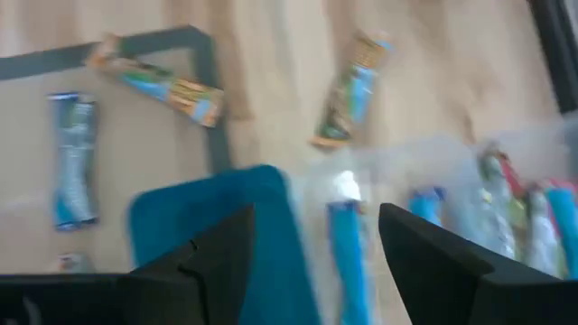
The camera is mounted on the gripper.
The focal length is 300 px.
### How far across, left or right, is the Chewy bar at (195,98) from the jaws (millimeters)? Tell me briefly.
From here, 104 millimetres left.

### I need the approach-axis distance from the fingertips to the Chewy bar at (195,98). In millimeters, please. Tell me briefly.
200 millimetres or so.

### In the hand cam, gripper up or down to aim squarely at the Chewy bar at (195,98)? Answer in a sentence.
Go up.

